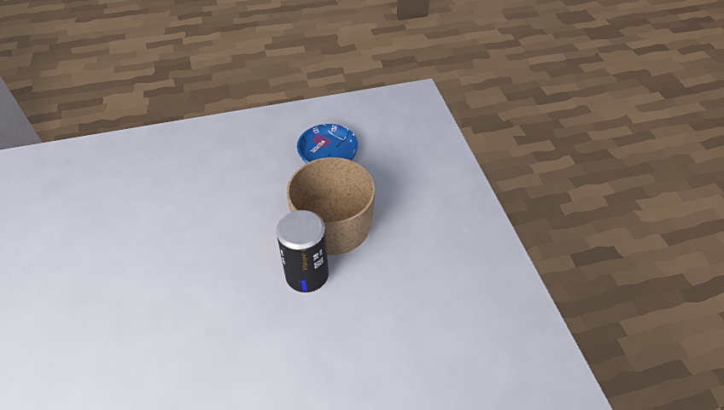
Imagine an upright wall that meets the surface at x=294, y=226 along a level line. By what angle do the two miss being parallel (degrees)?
Approximately 90 deg.

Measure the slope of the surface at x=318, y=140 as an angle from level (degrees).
Approximately 1 deg.

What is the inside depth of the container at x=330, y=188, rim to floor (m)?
Approximately 0.084 m.

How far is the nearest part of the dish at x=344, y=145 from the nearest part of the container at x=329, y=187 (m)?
Approximately 0.046 m.

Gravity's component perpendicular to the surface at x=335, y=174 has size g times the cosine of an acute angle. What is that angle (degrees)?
Approximately 88 deg.

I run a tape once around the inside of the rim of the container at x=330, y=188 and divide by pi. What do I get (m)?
Approximately 0.127 m.

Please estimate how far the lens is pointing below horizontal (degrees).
Approximately 51 deg.

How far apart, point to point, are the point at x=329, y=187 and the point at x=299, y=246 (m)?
Approximately 0.215 m.

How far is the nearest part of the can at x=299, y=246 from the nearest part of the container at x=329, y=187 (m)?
Approximately 0.005 m.

